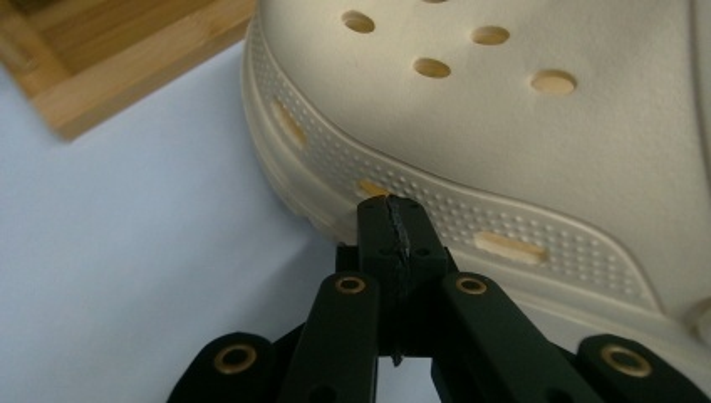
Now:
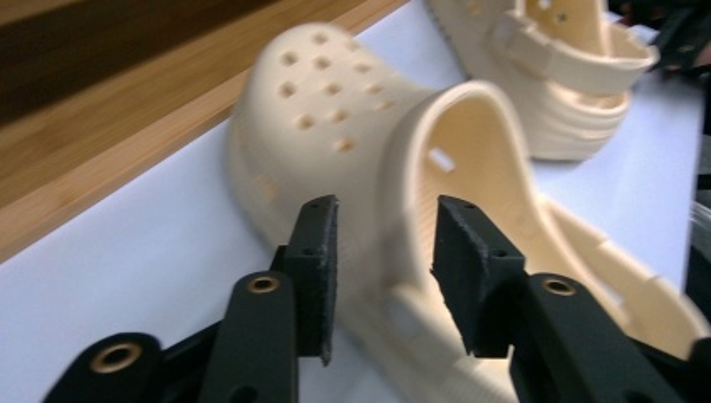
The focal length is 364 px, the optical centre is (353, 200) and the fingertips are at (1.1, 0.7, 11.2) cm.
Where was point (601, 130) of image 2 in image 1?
out of view
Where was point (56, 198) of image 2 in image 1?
[205, 26]
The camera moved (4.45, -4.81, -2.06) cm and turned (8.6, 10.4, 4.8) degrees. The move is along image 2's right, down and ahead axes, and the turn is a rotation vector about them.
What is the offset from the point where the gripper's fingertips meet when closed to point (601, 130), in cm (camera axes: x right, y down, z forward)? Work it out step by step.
Match in image 1: out of view, so can't triangulate
Depth by eye ≈ 24.2 cm
Right of the camera = (x - centre x) × depth / focal length = (601 - 353) × 24.2 / 364 = 16.5 cm
Down from the camera = (y - centre y) × depth / focal length = (130 - 200) × 24.2 / 364 = -4.7 cm
From the fingertips = (right, down, depth) - fingertips = (16.5, -4.7, 24.2) - (1.1, 0.7, 11.2) = (15.4, -5.4, 13.0) cm
If I closed now, would that point be between the fingertips? no
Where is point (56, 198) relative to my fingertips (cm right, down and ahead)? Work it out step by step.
Match in image 1: (205, 26)
Lens distortion: small
Corrected for the turn = (205, 26) rotated by (-8.6, -10.4, -4.8) degrees = (120, 92)
Disparity in y = 92 - 198 = -106 px
Pixels from centre = 92 - 200 = -108 px
Depth = (focal length × move down - pixels from centre × move ahead) / disparity = (364 × (-4.81) - (-108) × (-2.06)) / (-106) = (-1750.84 - 222.48) / (-106) = -1973.32 / (-106) = 18.6 cm
Right of the camera ≈ -15.4 cm
Down from the camera ≈ -0.1 cm
From the fingertips = (right, down, depth) - fingertips = (-15.4, -0.1, 18.6) - (1.1, 0.7, 11.2) = (-16.5, -0.8, 7.4) cm
If I closed now, would that point be between the fingertips? no
